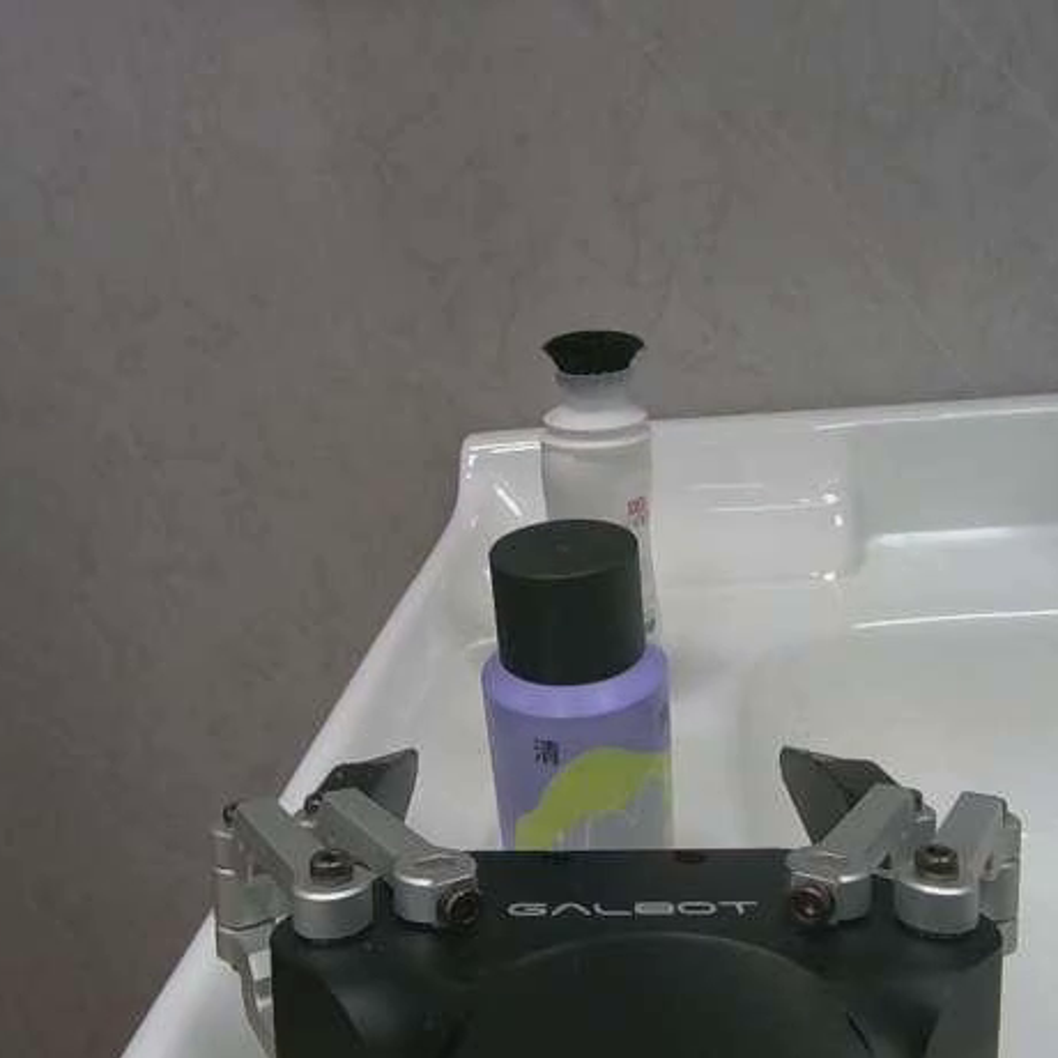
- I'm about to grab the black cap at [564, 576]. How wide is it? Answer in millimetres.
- about 32 millimeters
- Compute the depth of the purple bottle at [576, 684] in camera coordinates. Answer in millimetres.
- about 196 millimeters
